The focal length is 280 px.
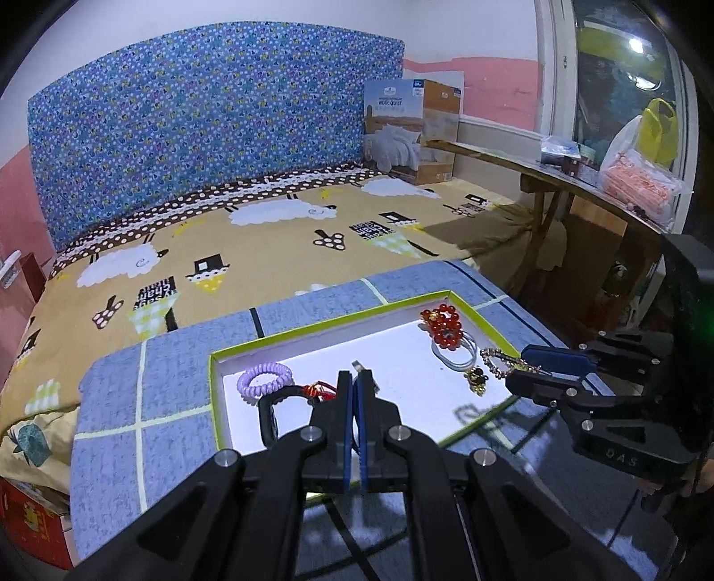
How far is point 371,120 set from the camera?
1151 millimetres

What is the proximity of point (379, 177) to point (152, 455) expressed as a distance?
4.272 ft

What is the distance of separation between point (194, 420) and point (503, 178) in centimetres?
139.8

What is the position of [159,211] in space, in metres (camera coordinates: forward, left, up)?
(0.866, 0.791, 0.389)

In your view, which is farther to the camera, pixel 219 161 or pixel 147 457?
pixel 219 161

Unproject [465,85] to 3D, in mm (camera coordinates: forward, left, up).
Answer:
(986, -582, 1149)

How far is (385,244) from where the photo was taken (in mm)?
632

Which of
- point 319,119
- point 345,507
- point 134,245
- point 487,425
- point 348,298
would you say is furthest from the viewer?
point 319,119

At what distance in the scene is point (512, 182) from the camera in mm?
1021

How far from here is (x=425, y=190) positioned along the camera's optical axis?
1.06 m

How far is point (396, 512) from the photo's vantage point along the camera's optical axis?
0.15m

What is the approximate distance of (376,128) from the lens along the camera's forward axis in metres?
1.15

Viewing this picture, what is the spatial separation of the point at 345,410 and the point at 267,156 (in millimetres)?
1300

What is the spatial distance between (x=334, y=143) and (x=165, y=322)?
3.997ft

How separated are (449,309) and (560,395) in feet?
0.58

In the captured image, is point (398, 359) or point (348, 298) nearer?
point (398, 359)

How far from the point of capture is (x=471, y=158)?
1.15 metres

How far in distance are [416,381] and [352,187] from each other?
3.223 feet

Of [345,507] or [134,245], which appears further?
[134,245]

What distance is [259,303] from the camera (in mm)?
448

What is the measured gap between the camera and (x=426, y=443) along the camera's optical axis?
2.83 inches

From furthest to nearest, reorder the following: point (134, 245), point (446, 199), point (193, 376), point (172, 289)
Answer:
point (446, 199)
point (134, 245)
point (172, 289)
point (193, 376)

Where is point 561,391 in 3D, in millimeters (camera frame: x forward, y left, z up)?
(123, -123, -50)
